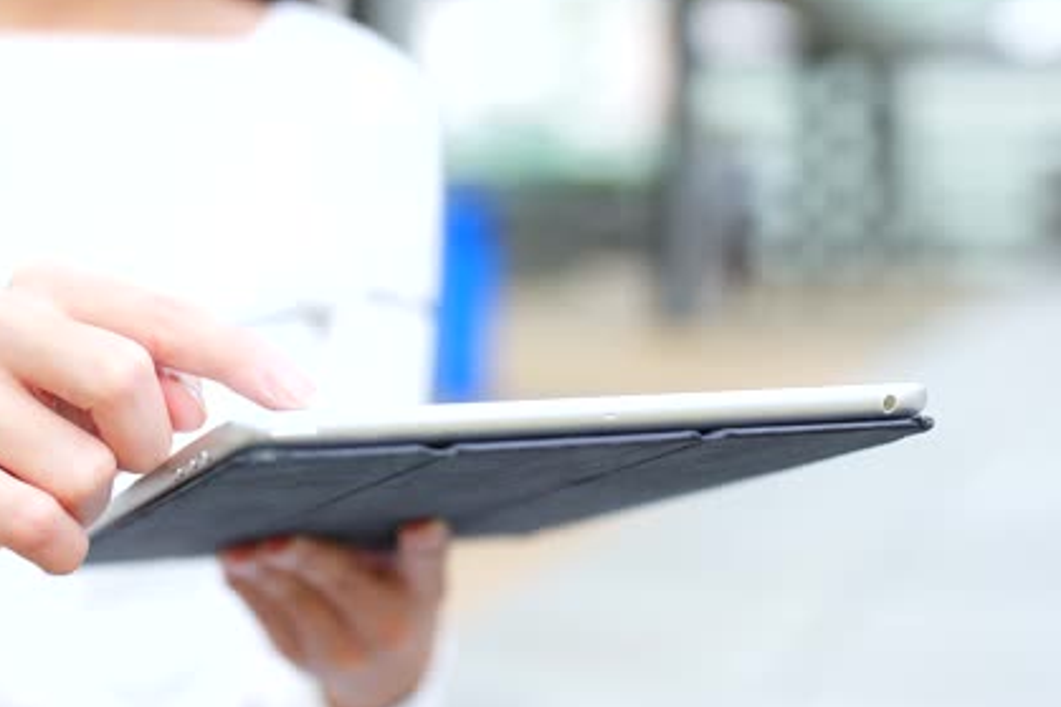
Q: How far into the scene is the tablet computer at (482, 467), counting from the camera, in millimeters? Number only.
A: 707
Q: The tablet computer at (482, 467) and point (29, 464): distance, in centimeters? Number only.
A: 12.1
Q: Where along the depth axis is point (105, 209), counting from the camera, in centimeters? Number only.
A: 100.9
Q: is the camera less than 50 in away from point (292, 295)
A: yes
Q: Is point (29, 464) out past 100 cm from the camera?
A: no
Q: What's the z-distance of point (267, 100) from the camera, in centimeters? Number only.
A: 105.0
